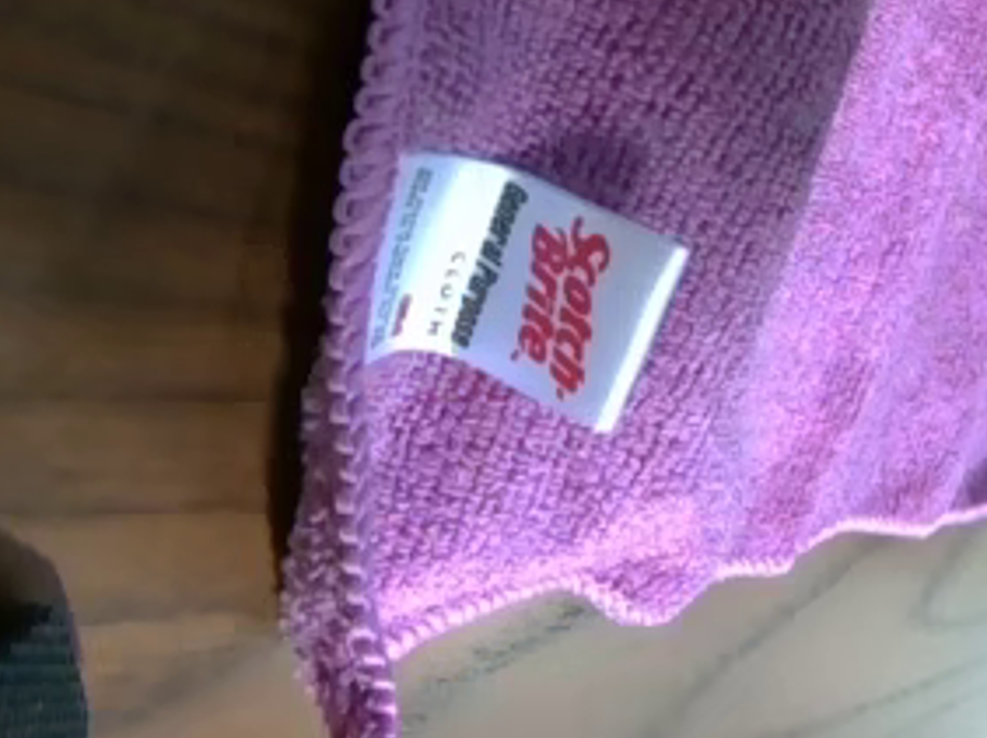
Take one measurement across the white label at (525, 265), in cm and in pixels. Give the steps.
True size ≈ 1.9 cm
Edge pixels: (492, 371), (550, 188)
Size in the image = √((550 - 492)² + (371 - 188)²) = 192 px
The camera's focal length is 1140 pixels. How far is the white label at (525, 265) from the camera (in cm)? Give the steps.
Depth = focal length × true size / size in the image = 1140 × 1.9 / 192 = 11.3 cm
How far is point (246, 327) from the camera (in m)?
0.101
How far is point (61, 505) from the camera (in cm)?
9.4
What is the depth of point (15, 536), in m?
0.092
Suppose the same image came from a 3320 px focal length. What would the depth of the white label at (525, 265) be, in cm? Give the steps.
Depth = focal length × true size / size in the image = 3320 × 1.9 / 192 = 32.9 cm
